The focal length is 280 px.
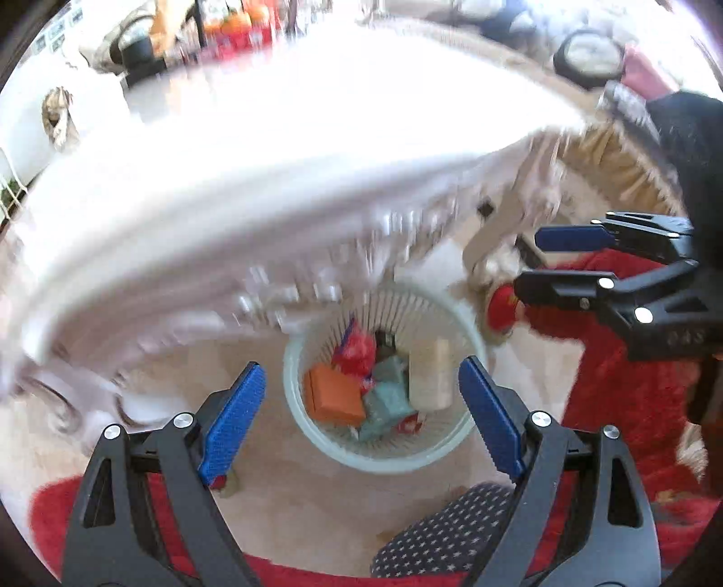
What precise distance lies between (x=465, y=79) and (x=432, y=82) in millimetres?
65

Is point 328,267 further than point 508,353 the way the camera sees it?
No

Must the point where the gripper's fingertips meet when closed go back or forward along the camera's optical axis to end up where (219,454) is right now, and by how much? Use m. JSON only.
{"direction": "back", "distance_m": 0.067}

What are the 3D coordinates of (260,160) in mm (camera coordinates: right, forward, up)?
(-45, 109, 60)

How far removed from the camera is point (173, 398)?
341 millimetres

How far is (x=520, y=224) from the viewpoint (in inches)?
16.73

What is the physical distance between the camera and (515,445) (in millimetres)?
60

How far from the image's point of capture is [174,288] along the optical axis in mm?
151

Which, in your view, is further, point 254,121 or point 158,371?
point 158,371

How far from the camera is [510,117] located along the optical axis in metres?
0.167

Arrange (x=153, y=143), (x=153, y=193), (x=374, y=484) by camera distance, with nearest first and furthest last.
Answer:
(x=153, y=193) → (x=153, y=143) → (x=374, y=484)

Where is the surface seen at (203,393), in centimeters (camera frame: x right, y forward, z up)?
(-32.8, 48.5, -20.7)

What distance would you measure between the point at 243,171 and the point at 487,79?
0.307 m

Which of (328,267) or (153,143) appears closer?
(153,143)

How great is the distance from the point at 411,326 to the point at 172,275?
35.9cm

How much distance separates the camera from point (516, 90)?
0.225 m

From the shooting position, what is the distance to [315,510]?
394mm

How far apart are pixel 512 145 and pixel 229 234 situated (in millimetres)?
216

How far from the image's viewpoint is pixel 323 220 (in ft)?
0.579

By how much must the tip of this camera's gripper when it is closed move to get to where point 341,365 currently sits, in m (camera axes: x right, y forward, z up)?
(-0.026, 0.232, -0.061)

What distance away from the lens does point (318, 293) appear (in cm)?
24.8

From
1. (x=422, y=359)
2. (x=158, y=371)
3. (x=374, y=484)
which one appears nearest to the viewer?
(x=422, y=359)

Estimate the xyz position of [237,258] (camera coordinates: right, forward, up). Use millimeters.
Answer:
(-78, 162, 22)

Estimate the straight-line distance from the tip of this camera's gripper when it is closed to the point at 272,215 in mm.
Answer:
81

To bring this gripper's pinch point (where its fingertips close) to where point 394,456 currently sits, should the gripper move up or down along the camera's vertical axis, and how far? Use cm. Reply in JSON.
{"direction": "down", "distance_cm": 15.6}

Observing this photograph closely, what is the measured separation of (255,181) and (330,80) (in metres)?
0.139

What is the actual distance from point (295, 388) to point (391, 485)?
12.09 inches
